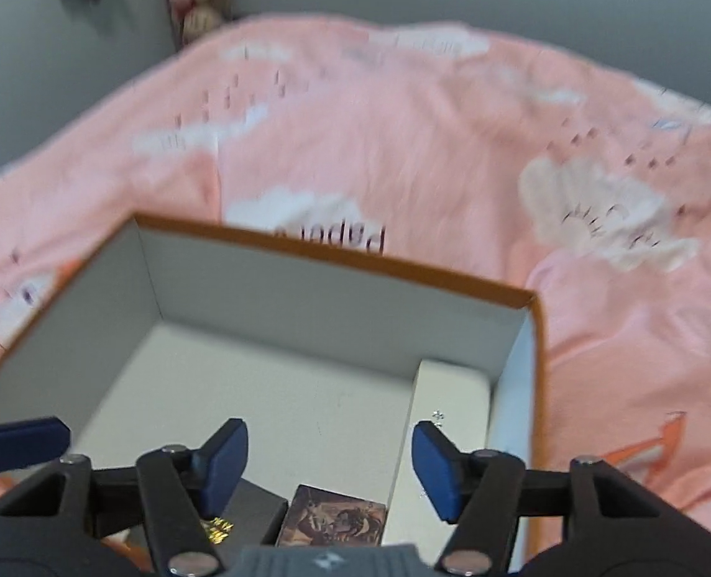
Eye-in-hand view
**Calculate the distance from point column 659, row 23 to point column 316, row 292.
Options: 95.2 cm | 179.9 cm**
179.9 cm

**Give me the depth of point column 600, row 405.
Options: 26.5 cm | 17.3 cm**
26.5 cm

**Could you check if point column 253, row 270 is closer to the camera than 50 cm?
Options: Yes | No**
Yes

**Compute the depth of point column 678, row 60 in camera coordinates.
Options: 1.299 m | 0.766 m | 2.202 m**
1.299 m

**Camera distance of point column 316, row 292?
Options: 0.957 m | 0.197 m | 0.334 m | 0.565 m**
0.334 m

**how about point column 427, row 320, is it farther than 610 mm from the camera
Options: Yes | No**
No

